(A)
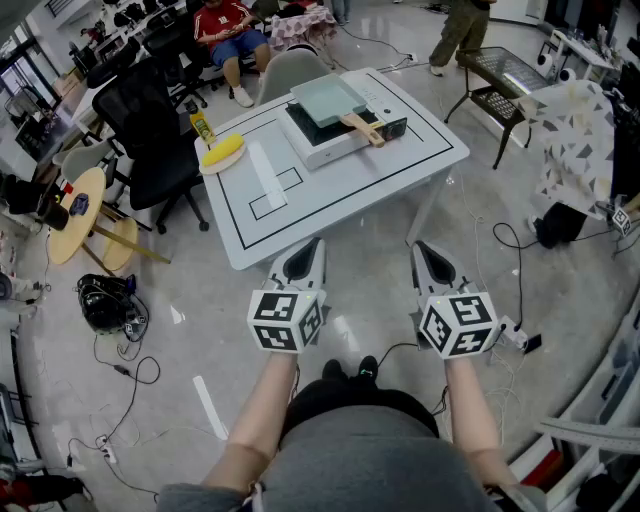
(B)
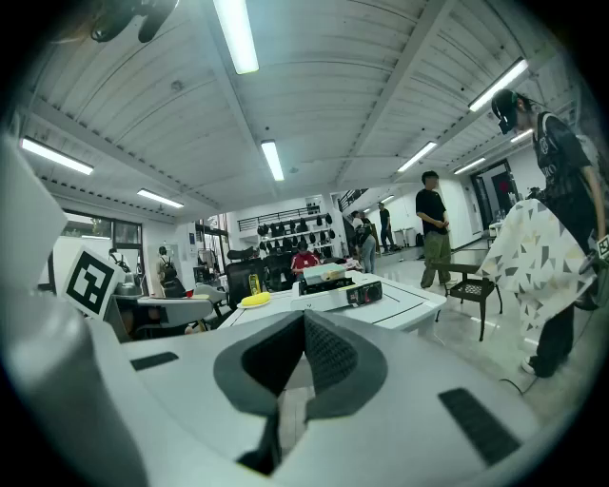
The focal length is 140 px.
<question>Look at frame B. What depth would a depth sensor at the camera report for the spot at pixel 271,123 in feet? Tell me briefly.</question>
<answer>It's roughly 5.6ft from the lens.</answer>
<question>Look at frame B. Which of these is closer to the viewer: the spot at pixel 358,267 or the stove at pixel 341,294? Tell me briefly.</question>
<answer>The stove at pixel 341,294 is in front.</answer>
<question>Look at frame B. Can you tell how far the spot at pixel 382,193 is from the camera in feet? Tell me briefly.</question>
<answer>14.3ft, roughly.</answer>
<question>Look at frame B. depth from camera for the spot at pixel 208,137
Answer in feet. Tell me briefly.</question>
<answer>I'd say 5.3ft.</answer>
